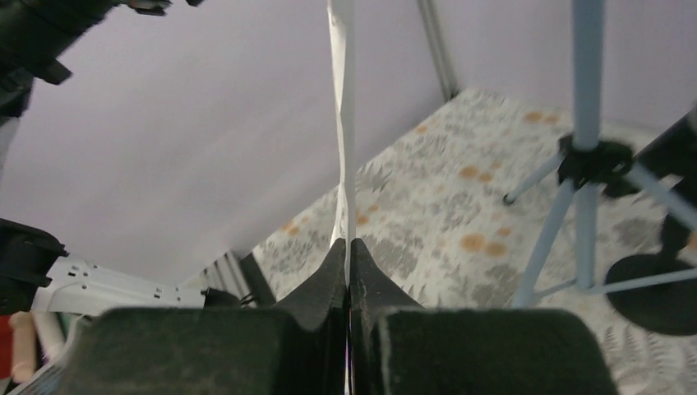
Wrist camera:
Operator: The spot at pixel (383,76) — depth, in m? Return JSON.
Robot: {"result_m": 0.881}
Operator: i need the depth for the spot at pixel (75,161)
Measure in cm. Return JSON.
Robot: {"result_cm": 63.7}
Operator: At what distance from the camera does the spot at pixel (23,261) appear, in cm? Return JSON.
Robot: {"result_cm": 41.6}
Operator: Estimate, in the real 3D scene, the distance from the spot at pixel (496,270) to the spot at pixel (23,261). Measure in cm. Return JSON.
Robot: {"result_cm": 62.3}
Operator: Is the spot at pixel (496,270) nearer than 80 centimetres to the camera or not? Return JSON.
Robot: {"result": true}
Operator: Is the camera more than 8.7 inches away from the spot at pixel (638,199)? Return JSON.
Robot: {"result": true}
